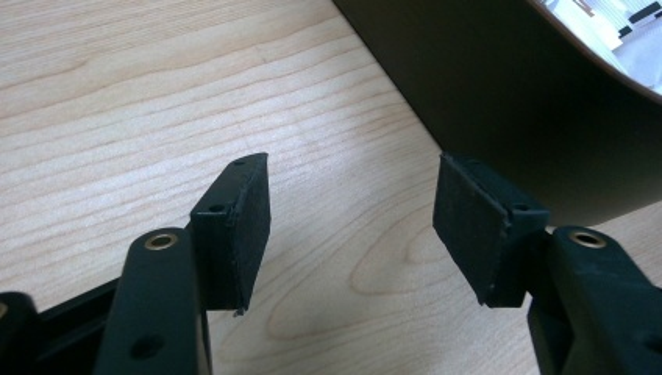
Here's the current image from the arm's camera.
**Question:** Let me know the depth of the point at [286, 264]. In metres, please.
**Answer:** It's about 0.113 metres away.

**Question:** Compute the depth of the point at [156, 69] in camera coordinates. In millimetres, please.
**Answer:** 142 millimetres or so.

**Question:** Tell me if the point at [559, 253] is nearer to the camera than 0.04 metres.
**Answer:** no

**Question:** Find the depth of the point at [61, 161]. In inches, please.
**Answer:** 4.8 inches or so.

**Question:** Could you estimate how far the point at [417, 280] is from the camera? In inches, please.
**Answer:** Around 4.5 inches.

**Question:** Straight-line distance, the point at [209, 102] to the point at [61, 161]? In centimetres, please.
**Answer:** Around 5.7 centimetres.

